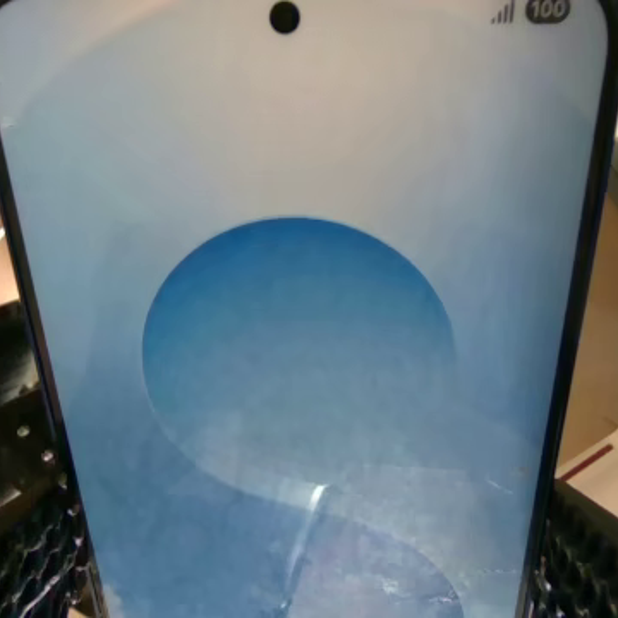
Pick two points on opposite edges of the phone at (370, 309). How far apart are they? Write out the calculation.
Real span ≈ 7.7 cm
Endpoints: (28, 309), (582, 309)
Span in pixels = 582 - 28 = 554 px
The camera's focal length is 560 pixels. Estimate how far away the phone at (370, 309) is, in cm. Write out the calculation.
Depth = focal length · real span / span in pixels = 560 · 7.7 / 554 = 7.8 cm
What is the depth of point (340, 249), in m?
0.074
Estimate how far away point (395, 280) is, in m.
0.075
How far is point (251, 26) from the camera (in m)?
0.065
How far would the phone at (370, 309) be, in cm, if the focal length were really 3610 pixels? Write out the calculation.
Depth = focal length · real span / span in pixels = 3610 · 7.7 / 554 = 50.2 cm
